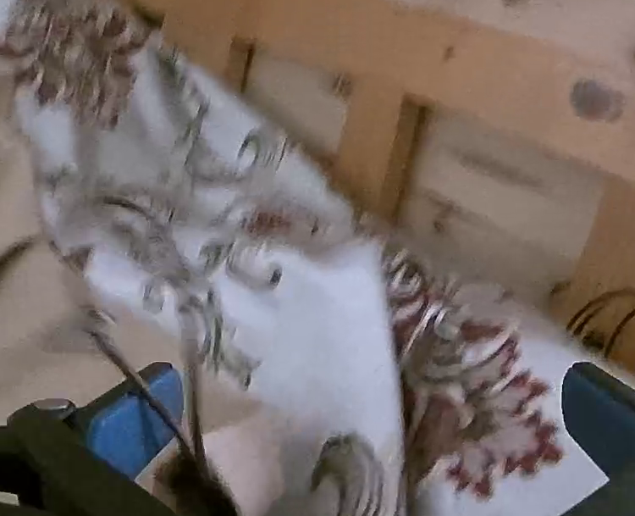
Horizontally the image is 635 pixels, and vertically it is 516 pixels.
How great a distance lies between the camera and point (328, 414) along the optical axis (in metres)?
0.211

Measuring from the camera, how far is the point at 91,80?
50.5cm

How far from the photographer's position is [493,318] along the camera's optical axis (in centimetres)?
24.9

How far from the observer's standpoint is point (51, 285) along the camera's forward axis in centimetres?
27.3

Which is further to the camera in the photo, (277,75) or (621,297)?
(277,75)

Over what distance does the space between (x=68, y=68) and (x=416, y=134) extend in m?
0.302

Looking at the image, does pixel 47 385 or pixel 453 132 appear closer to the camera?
pixel 47 385

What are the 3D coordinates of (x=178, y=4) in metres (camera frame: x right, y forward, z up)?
(-0.138, 0.566, 0.240)

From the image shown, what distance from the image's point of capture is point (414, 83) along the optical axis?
395 millimetres

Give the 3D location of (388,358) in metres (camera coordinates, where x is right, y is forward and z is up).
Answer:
(0.024, 0.217, -0.035)

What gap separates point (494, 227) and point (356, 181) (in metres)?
0.100

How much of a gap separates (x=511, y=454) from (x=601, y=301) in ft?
0.541

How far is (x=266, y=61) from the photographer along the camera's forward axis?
514mm

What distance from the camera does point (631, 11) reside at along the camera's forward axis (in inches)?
12.41

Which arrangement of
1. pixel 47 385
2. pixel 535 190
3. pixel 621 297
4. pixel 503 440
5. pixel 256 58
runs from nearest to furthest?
pixel 503 440 < pixel 47 385 < pixel 621 297 < pixel 535 190 < pixel 256 58

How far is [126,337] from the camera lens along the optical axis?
25.7 cm

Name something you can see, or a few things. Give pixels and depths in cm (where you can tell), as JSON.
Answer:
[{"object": "floral bedsheet", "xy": [230, 216]}, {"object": "wooden side board", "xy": [450, 106], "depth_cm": 38.0}]

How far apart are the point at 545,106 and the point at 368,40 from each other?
14.2 cm
